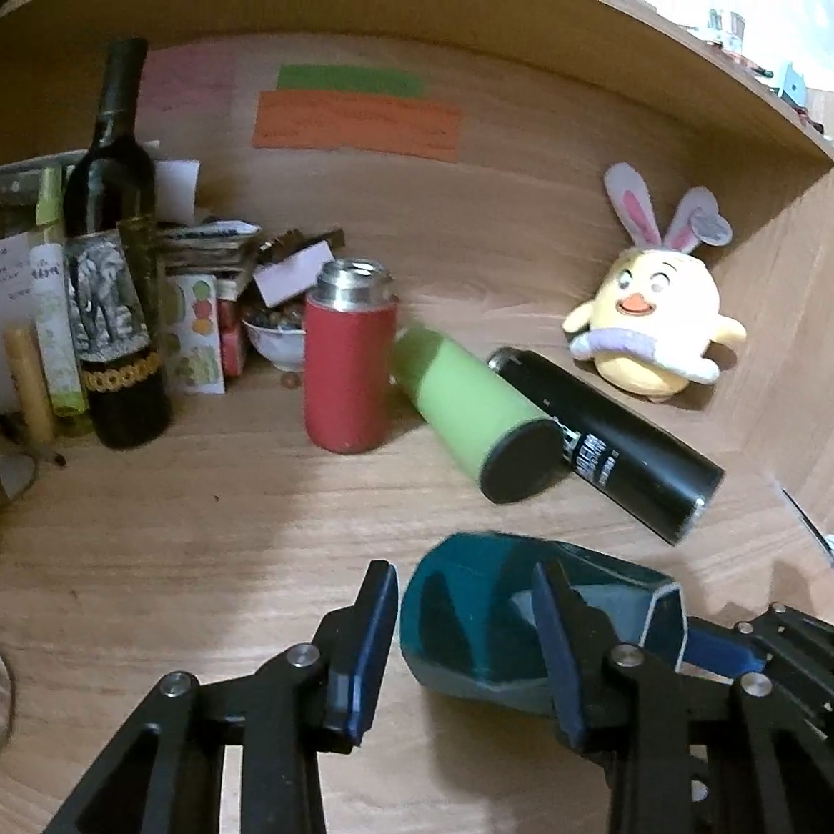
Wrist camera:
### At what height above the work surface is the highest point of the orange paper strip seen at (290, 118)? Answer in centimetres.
26.7

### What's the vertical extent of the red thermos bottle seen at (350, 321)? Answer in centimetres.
12.7

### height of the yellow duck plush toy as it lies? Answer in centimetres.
24.1

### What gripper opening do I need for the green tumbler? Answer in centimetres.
5.9

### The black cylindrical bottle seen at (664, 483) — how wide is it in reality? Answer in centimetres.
5.8

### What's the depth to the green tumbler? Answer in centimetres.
25.8

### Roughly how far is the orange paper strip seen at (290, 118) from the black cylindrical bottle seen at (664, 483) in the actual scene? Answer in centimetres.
45.8

